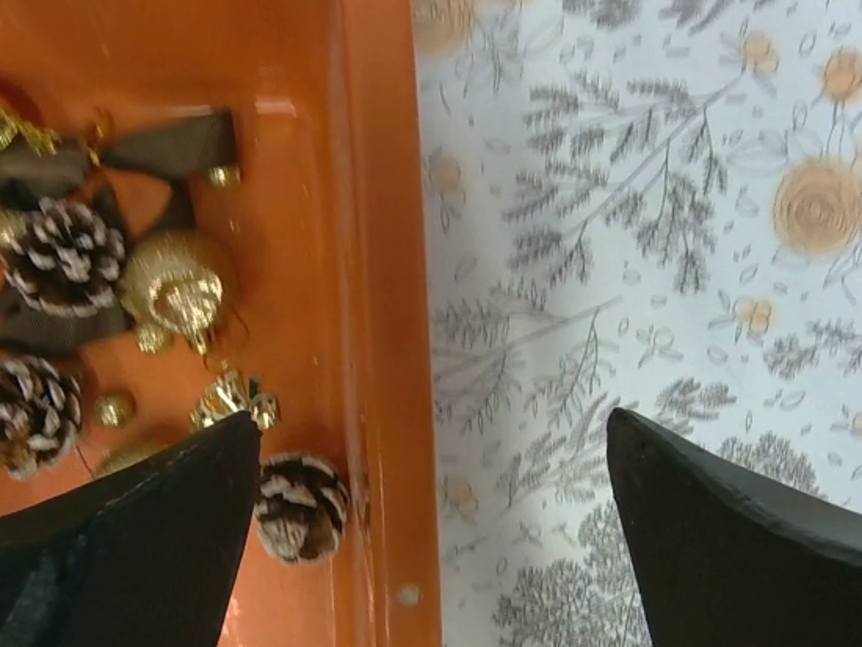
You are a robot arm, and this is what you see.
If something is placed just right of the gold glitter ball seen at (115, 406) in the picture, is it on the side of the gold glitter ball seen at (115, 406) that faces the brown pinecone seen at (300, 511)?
yes

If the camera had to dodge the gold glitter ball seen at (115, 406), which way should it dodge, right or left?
right

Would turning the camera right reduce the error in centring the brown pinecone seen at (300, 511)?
no

